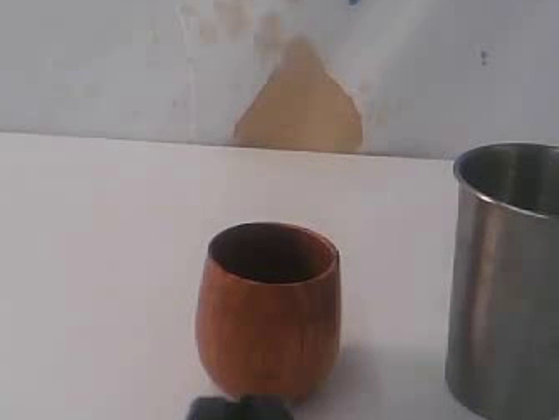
Operator: Okay, the point at 375,330 versus the wooden cup at pixel 269,309: which one's closer to the camera?
Robot: The wooden cup at pixel 269,309 is nearer the lens.
Operator: The point at 279,365 is how far from the camera?
Robot: Somewhere near 38.8 centimeters.
Operator: Measure the straight-line distance from the wooden cup at pixel 269,309 to the point at 287,145.
Robot: Approximately 36.3 centimeters.
Operator: Tell me the distance from the viewpoint to the point at 37,46.
Robot: Somewhere near 68.1 centimeters.
Operator: How far does the point at 34,4 lie from the point of view of this shot?
Robot: Its depth is about 66.5 centimeters.
Operator: Need the camera-distance difference: the point at 287,145 minus the point at 276,298.
Robot: That's about 35.0 centimeters.
